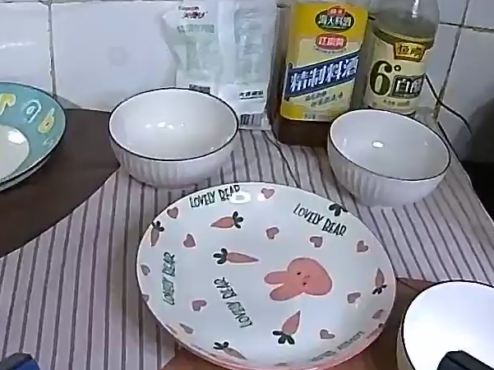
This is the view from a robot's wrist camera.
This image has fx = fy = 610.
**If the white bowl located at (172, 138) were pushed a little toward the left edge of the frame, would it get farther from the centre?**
yes

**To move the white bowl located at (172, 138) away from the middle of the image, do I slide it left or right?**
left

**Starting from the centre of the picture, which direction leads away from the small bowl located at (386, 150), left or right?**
left

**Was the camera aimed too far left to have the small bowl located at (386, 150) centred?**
yes

